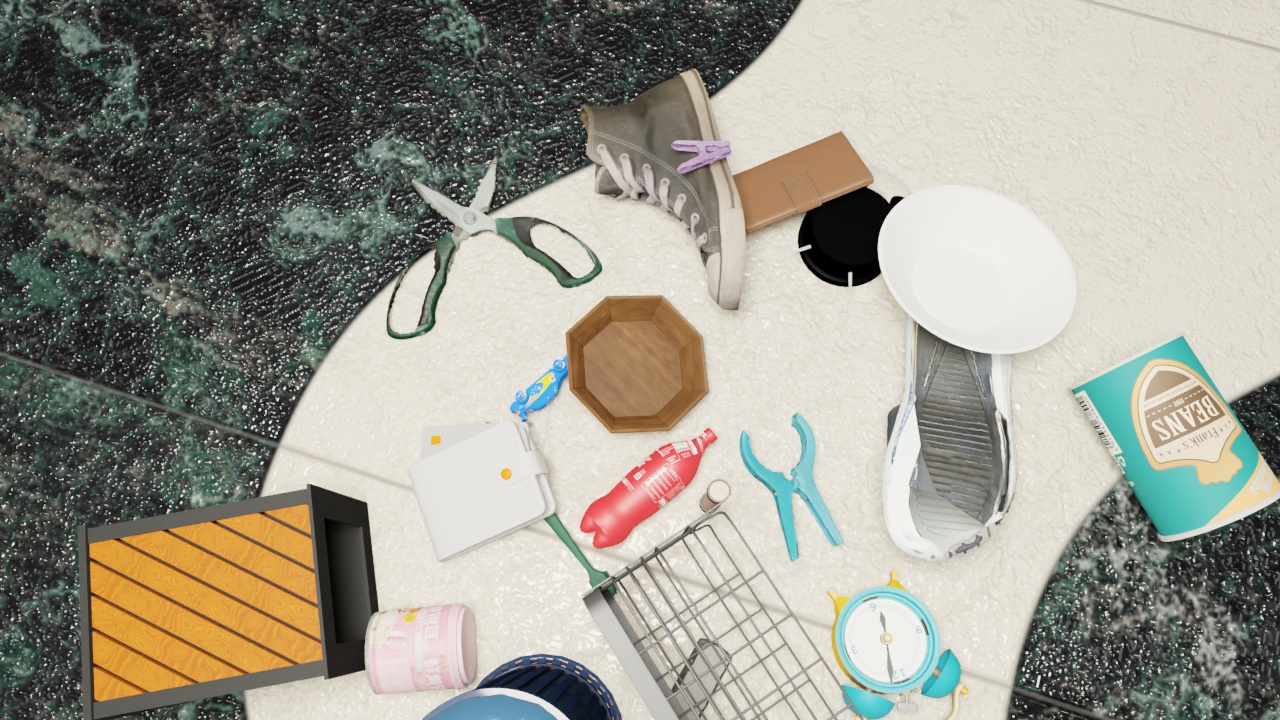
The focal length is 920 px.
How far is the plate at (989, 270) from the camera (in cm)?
80.5
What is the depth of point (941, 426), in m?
0.76
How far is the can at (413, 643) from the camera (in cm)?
74.8
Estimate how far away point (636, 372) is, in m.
0.80
